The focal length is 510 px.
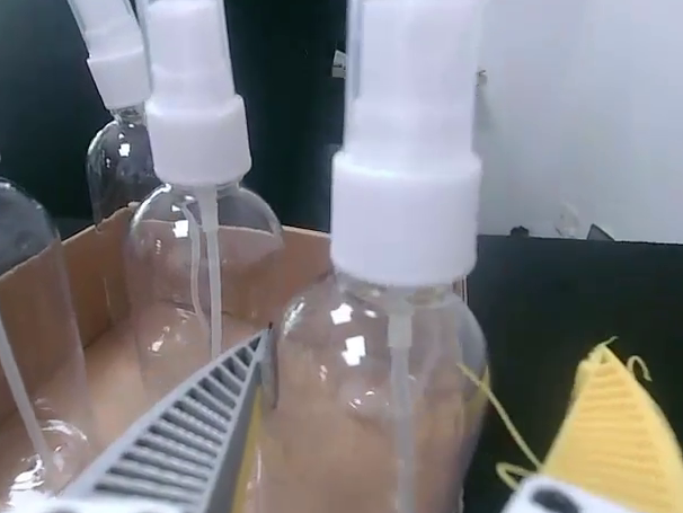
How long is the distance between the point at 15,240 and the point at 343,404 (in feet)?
0.301

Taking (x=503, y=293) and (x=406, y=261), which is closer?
(x=406, y=261)

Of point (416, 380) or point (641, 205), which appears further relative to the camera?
point (641, 205)

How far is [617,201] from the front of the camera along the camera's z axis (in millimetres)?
1157

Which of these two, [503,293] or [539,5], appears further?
[539,5]

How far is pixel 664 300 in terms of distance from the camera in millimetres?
306

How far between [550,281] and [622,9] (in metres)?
1.031

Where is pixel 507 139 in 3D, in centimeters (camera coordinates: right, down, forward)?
(47.6, -33.6, 147.8)

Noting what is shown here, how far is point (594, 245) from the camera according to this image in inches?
14.34

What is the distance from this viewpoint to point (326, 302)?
0.095 meters

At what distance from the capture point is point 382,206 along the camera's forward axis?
8.8cm

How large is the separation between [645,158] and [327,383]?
3.833 feet

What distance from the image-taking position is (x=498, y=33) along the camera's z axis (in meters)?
1.408

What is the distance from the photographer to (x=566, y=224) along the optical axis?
1.350 m

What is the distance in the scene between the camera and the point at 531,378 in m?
0.233

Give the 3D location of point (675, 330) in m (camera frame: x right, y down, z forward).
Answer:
(0.178, 0.040, 0.278)

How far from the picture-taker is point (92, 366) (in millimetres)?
217

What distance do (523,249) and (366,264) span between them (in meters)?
0.286

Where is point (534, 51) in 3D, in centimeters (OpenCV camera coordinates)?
(49.9, -53.0, 133.5)

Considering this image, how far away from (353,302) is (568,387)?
0.583 ft

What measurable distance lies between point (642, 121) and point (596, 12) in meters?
0.282

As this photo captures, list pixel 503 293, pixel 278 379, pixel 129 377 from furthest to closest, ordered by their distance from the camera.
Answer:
pixel 503 293, pixel 129 377, pixel 278 379

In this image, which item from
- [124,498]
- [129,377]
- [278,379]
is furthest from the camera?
[129,377]
